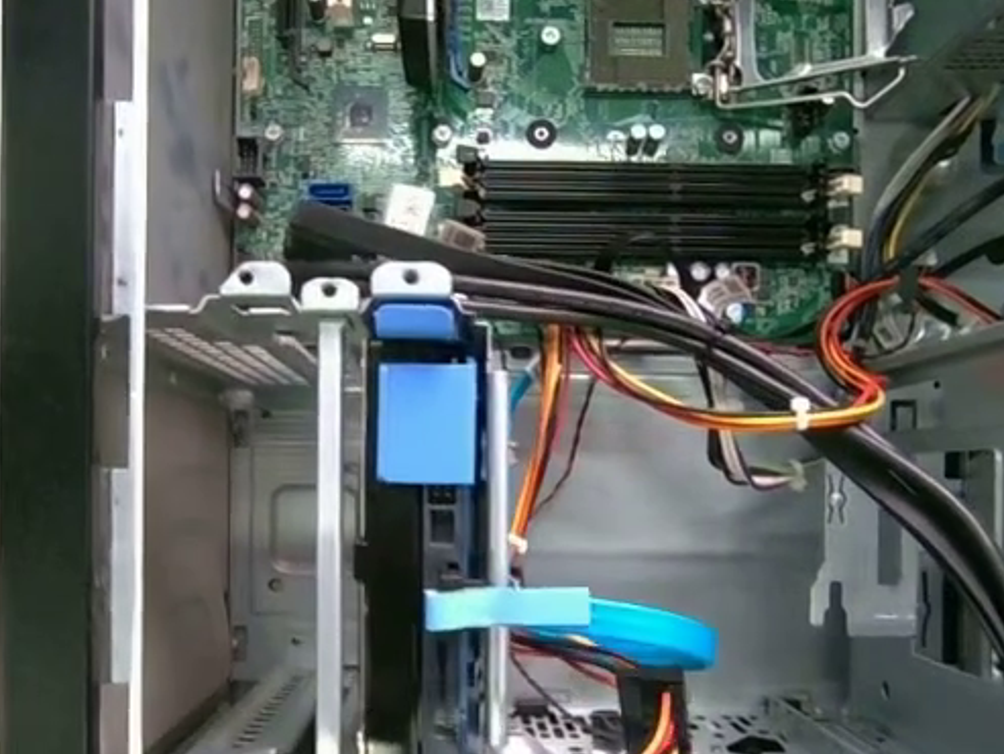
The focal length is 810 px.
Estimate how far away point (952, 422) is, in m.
0.257
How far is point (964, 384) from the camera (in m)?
0.251
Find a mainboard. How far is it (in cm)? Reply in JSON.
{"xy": [524, 84], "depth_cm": 31.6}
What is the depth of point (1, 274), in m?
0.159
